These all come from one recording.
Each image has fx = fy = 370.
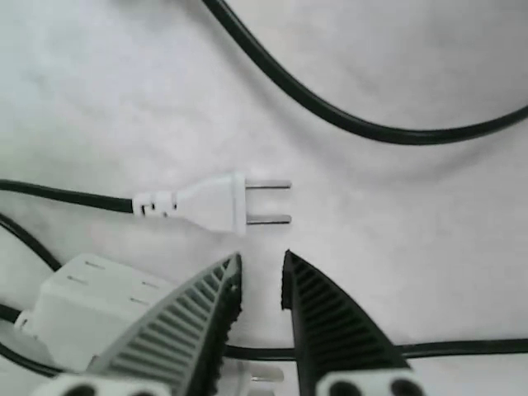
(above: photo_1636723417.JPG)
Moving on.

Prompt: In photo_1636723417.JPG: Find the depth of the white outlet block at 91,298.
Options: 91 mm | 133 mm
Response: 133 mm

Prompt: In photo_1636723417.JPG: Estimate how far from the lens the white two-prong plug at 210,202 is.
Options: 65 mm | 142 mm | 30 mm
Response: 142 mm

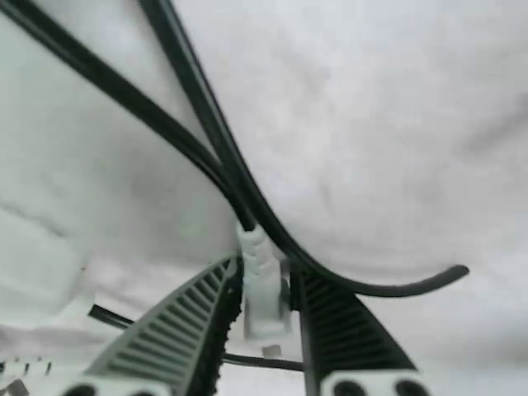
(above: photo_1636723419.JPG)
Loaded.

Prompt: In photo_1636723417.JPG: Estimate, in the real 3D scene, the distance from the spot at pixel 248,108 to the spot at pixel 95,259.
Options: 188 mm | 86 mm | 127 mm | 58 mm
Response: 86 mm

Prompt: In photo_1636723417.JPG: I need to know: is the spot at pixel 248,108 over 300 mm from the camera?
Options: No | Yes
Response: No

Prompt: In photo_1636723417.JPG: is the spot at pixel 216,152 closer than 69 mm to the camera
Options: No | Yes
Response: No

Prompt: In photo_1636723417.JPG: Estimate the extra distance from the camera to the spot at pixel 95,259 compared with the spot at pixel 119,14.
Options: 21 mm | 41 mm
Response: 21 mm

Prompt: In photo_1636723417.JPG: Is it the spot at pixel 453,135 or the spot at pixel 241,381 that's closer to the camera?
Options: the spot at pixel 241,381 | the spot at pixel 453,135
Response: the spot at pixel 453,135

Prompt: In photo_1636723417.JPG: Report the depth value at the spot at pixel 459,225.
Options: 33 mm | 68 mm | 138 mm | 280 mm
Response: 138 mm

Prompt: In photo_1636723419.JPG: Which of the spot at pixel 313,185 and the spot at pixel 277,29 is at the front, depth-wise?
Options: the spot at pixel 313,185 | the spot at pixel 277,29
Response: the spot at pixel 277,29

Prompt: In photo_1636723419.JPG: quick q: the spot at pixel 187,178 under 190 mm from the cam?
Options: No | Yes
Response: Yes

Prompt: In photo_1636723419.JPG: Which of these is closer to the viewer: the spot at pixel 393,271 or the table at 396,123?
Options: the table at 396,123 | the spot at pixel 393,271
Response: the table at 396,123

